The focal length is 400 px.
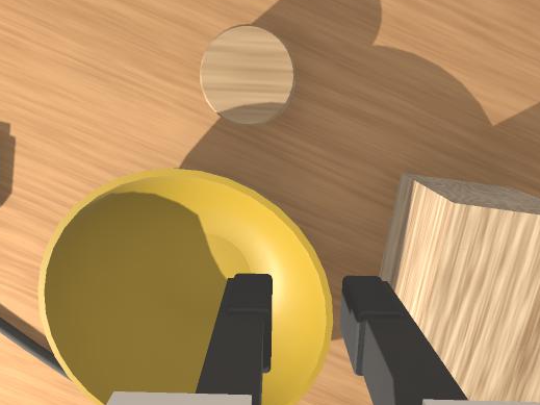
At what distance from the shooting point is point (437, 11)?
0.19 meters

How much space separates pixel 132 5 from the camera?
0.20m

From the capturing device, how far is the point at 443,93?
0.639 ft

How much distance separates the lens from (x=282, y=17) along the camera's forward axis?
192mm

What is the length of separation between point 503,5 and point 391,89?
5.9 centimetres

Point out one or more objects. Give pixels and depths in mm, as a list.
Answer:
- cylinder (248, 75): 175 mm
- bowl (169, 284): 223 mm
- block (492, 281): 141 mm

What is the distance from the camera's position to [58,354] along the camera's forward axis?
186 mm

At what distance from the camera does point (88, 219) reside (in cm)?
18.4

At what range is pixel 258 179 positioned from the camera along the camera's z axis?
21.0 cm

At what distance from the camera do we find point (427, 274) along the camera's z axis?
0.15 metres

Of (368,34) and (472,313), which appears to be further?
(368,34)

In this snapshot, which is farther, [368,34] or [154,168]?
[154,168]

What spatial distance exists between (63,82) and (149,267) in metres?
0.11

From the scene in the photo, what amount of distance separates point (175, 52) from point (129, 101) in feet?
0.11

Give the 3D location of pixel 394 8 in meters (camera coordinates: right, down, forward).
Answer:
(0.058, -0.090, 0.188)

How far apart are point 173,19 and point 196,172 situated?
0.281 ft

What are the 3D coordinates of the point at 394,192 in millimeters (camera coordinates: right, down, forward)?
(65, -5, 207)
